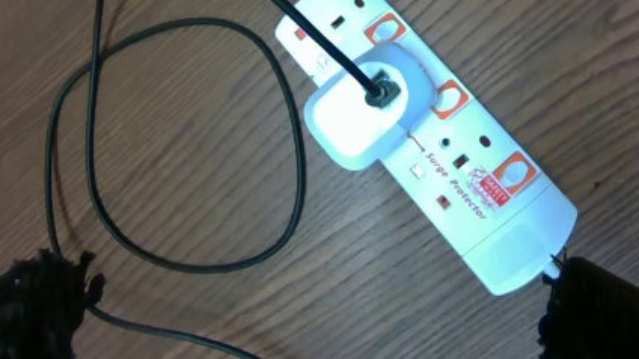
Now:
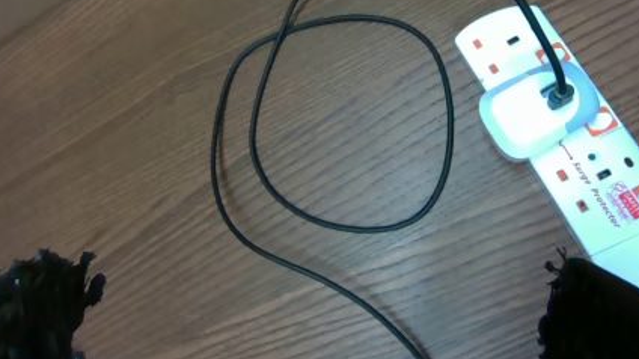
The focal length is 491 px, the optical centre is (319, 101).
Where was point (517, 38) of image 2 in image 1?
[342, 18]
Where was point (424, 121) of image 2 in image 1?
[269, 131]
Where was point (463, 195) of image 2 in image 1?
[326, 207]
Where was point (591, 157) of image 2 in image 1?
[445, 143]
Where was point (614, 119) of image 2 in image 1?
[463, 93]
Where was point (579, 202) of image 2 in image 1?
[440, 199]
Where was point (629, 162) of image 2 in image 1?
[485, 140]
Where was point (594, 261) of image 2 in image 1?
[466, 262]
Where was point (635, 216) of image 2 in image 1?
[499, 202]
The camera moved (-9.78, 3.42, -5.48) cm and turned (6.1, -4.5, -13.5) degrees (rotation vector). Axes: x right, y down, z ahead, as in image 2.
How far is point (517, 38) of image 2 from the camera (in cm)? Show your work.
Same point in image 1: (342, 18)
Lens distortion: small
Corrected for the turn = (342, 18) rotated by (-6.1, 4.5, 13.5) degrees = (393, 82)
Parallax in x = 393 − 517 = -124 px
Pixels from centre = 393 − 319 = 74 px
Depth = (focal length × move right − pixels from centre × move ahead) / parallax = (491 × (-9.78) − 74 × (-5.48)) / (-124) = (-4801.98 − (-405.52)) / (-124) = -4396.46 / (-124) = 35.5 cm
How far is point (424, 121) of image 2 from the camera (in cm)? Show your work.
Same point in image 1: (269, 131)
Lens distortion: small
Corrected for the turn = (269, 131) rotated by (-6.1, 4.5, 13.5) degrees = (295, 175)
Parallax in x = 295 − 424 = -129 px
Pixels from centre = 295 − 319 = -24 px
Depth = (focal length × move right − pixels from centre × move ahead) / parallax = (491 × (-9.78) − (-24) × (-5.48)) / (-129) = (-4801.98 − 131.52) / (-129) = -4933.5 / (-129) = 38.2 cm
